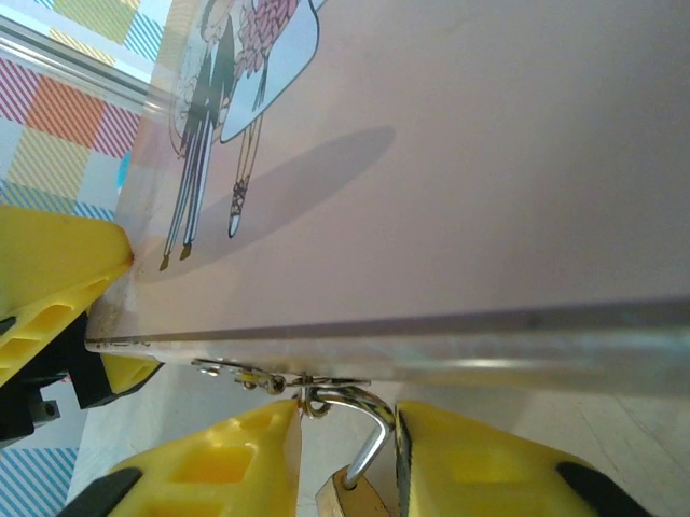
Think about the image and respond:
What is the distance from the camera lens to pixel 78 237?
12.3cm

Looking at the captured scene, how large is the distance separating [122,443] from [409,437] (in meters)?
0.410

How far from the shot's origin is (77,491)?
0.488 m

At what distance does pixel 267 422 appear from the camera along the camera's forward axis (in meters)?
0.079

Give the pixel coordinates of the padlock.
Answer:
(347, 502)

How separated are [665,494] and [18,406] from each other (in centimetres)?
20.7

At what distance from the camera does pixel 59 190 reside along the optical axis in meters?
0.626

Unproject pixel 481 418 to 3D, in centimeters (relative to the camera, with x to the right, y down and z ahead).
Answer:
(4.0, 4.5, 12.0)

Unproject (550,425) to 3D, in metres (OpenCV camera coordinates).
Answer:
(0.052, 0.041, 0.105)

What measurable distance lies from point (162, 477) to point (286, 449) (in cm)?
2.0

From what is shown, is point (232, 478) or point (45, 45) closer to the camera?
point (232, 478)

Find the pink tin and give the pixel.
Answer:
[453, 162]

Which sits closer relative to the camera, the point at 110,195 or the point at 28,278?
the point at 28,278

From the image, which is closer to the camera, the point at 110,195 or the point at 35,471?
the point at 35,471

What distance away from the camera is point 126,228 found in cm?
15.2

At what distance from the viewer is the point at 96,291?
0.416 ft

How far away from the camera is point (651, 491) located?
86mm

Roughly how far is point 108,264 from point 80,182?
24.65 inches

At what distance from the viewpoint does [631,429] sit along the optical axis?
91mm
